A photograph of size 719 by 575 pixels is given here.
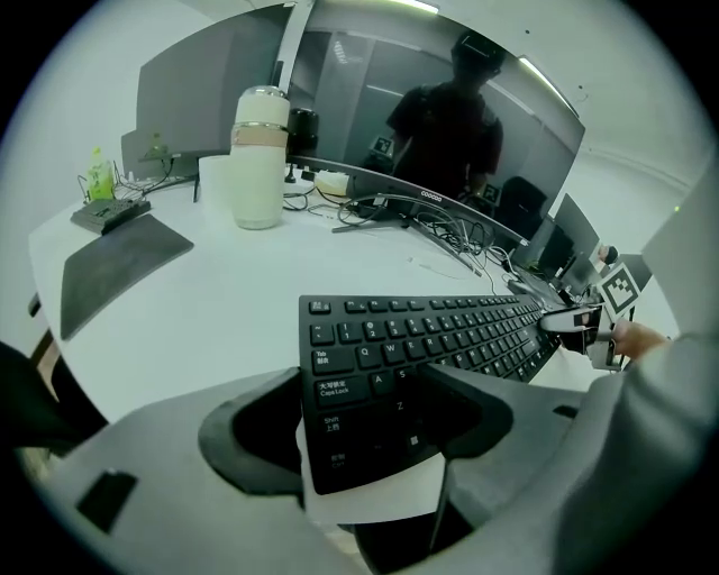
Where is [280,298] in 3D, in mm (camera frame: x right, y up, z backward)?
(-80, -13, -158)

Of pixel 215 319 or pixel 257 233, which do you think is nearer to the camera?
pixel 215 319

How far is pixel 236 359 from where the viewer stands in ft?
0.337

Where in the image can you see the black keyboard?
(438, 332)

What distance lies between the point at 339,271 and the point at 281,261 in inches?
2.96

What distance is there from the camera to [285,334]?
13.2 centimetres

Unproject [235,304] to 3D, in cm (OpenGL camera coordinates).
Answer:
(-11.7, -1.8, -13.6)

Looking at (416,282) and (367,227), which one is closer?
(416,282)

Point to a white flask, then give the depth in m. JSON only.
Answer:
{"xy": [256, 157], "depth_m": 0.171}

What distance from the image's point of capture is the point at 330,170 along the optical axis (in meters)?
0.281

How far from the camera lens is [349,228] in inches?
12.40

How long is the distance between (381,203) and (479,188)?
0.823 ft

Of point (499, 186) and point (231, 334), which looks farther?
point (499, 186)

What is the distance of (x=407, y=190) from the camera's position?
0.972 ft

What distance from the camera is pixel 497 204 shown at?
29.2cm

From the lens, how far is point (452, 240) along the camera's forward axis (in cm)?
45.3

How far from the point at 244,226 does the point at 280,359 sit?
226 millimetres

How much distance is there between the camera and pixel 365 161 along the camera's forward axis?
0.892 feet

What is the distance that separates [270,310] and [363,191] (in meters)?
0.429
